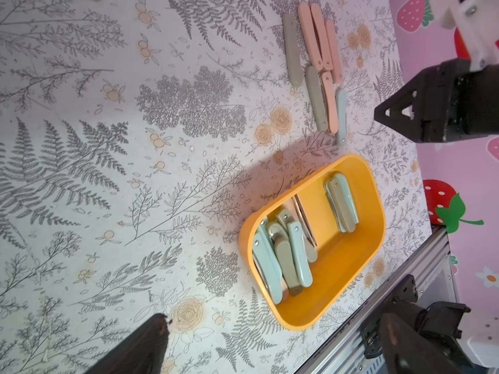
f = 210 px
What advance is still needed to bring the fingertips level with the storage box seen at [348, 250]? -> 9.3 inches.
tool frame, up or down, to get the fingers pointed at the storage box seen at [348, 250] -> Down.
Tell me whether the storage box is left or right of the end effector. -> Right.
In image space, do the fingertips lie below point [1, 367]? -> No.
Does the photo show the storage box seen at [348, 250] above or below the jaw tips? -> Above.
